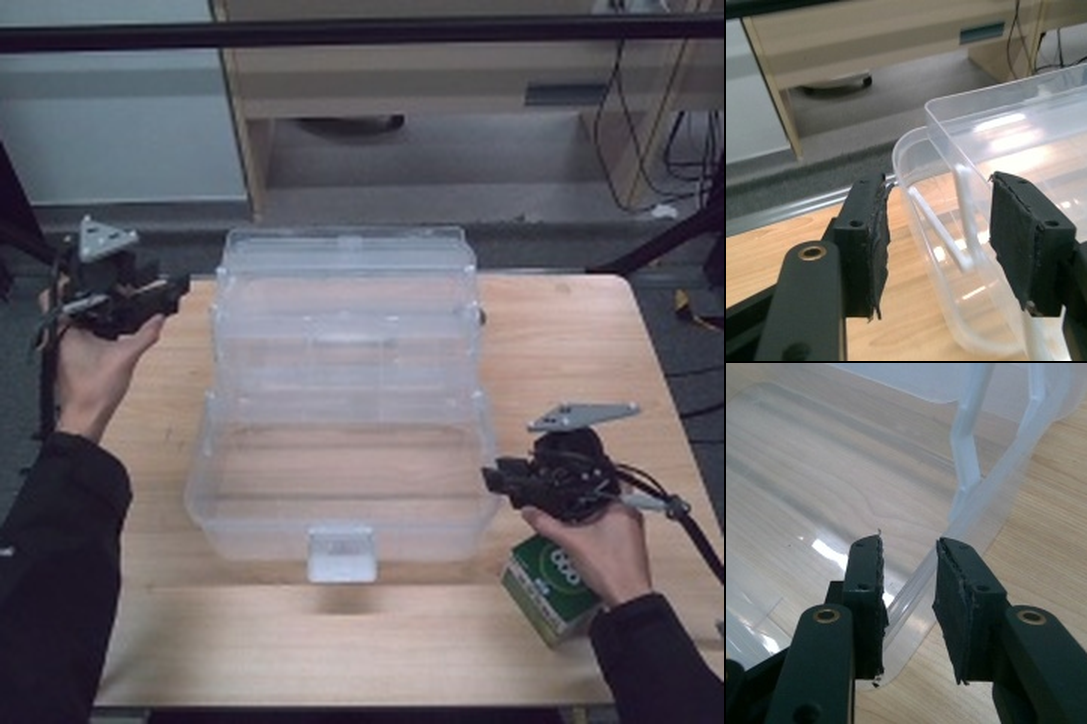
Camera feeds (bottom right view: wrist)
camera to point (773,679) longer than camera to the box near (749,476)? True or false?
false
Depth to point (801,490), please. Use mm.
262 millimeters.
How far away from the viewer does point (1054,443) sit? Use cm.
26.1 centimeters or so.
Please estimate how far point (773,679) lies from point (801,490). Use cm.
Somewhere around 21.9 centimeters.
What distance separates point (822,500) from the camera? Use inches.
Point (822,500) sits about 10.0 inches away.
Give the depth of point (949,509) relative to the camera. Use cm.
Point (949,509) sits about 24.0 centimeters away.
